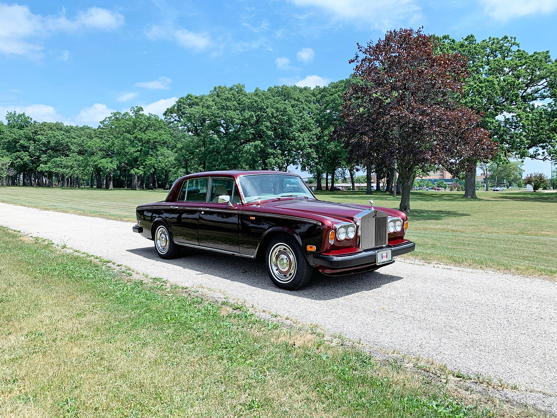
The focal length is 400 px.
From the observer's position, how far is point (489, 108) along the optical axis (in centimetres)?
3412

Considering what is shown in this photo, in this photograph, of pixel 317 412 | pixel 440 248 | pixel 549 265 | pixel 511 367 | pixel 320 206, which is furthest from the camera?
pixel 440 248

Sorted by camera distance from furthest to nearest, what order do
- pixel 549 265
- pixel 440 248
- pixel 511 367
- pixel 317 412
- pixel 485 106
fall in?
1. pixel 485 106
2. pixel 440 248
3. pixel 549 265
4. pixel 511 367
5. pixel 317 412

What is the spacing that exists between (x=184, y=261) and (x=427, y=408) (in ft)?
18.5

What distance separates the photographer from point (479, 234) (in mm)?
12483

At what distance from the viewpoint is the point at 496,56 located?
37904 mm

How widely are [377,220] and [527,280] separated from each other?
2.63 m

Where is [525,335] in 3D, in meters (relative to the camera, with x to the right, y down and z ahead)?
(2.41, 1.23, 3.86)

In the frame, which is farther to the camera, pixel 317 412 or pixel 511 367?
pixel 511 367

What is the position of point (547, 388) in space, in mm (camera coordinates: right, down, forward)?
(1946, 1298, 2859)

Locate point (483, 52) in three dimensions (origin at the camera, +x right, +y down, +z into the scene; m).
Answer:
(19.13, -14.60, 36.94)

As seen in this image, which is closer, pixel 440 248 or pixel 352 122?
pixel 440 248

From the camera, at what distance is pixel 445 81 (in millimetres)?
17833

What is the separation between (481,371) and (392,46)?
1854cm

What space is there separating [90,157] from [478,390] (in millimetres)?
73728

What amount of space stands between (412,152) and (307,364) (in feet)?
54.2

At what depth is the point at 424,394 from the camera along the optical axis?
8.88ft

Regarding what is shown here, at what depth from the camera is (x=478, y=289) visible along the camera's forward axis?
18.2 feet

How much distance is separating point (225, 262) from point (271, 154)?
4094 centimetres

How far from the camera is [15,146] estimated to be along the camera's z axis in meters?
77.3

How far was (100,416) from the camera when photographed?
2442 mm

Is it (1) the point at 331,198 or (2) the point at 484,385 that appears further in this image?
(1) the point at 331,198

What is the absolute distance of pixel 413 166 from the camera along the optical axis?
19.5m
